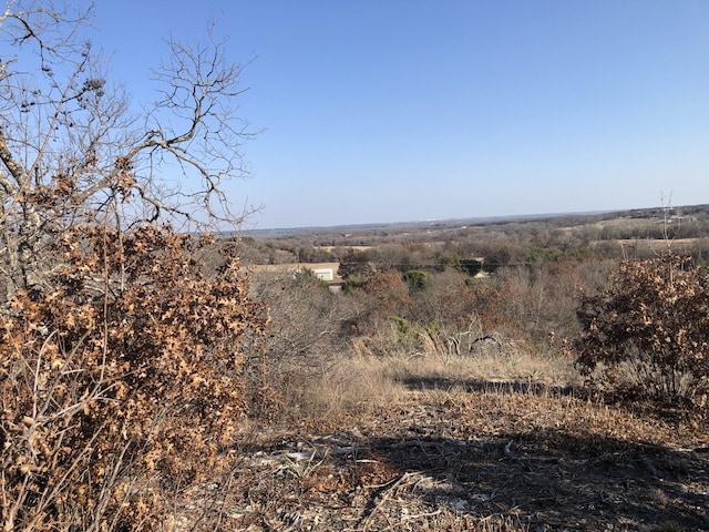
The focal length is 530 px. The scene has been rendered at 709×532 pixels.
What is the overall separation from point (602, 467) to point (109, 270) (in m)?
4.26

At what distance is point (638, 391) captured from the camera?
6.20 m

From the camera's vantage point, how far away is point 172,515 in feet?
10.2

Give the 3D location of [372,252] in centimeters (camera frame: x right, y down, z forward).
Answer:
(160, -121, 4669)

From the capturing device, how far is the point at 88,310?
8.89 ft

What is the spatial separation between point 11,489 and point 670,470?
481cm

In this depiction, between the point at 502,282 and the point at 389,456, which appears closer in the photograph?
the point at 389,456

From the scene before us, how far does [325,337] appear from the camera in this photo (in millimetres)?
10047

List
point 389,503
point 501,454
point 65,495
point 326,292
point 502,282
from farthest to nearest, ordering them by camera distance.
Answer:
point 502,282, point 326,292, point 501,454, point 389,503, point 65,495

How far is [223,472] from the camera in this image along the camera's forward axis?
4.65 meters

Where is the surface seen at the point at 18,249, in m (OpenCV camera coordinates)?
(-2.80, -0.13, 4.44)

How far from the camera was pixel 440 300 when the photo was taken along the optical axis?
24.0m

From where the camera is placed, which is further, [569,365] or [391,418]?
[569,365]

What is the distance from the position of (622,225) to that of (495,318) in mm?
26704

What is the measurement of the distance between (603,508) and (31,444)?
3734 mm

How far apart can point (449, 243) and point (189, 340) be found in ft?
183

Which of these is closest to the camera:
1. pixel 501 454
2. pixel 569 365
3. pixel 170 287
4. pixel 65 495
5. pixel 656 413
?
pixel 65 495

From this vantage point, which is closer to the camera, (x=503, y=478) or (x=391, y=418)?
(x=503, y=478)

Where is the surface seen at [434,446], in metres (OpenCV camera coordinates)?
(0.78, 1.75, 5.19)

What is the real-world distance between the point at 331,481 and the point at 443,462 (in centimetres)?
106

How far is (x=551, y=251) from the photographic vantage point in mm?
41250

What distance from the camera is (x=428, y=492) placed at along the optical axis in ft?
13.8

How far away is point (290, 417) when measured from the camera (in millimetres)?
6535
